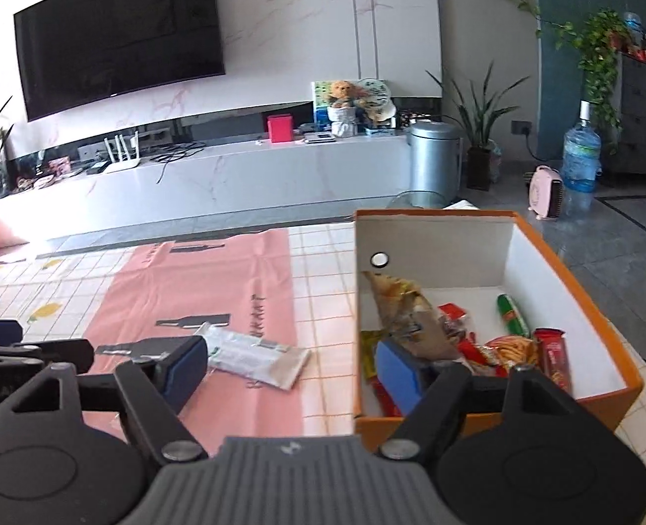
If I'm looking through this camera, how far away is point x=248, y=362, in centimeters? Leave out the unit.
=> 36.4
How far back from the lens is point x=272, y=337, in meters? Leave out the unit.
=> 0.416
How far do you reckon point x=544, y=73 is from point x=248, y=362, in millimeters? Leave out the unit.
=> 2491
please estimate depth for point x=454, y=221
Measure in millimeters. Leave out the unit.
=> 428
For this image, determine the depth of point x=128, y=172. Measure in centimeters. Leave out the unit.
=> 160.4
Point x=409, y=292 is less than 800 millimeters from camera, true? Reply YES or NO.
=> YES
